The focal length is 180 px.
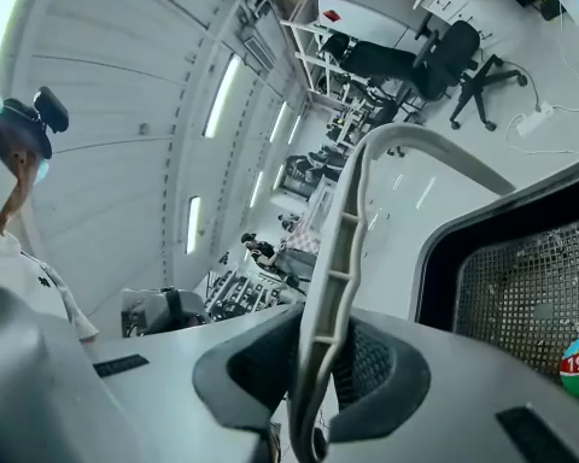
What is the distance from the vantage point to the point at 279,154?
14.220ft

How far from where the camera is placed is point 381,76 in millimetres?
815

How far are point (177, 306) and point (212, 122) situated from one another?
2.776m

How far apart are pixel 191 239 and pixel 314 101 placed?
13.520 feet

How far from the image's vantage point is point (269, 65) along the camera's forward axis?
280.5cm

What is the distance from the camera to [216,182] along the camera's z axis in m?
3.936

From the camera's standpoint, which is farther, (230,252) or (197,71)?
(230,252)

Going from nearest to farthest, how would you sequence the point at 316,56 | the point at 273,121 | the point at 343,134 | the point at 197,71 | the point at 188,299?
1. the point at 188,299
2. the point at 197,71
3. the point at 316,56
4. the point at 343,134
5. the point at 273,121

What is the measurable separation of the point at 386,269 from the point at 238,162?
378.5 cm

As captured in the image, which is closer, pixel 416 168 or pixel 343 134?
pixel 416 168

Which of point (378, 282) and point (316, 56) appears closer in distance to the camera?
point (378, 282)

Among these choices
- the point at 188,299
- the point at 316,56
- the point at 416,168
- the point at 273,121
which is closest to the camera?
the point at 188,299

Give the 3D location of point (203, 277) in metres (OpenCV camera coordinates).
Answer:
(-2.336, 1.253, 4.799)

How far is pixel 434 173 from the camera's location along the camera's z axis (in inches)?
43.71

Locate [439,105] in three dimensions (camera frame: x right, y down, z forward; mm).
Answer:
(1449, -1256, 1200)

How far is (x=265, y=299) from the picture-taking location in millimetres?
4023

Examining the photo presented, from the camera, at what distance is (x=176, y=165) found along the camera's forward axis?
232.4cm

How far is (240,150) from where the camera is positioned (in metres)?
3.874

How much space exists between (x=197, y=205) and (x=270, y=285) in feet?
7.702

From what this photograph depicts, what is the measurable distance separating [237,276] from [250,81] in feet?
14.146

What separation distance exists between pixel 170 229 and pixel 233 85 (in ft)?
8.873

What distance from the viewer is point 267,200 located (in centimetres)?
475.6

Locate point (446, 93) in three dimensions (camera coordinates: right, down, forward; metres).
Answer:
(1.439, -1.309, 1.060)
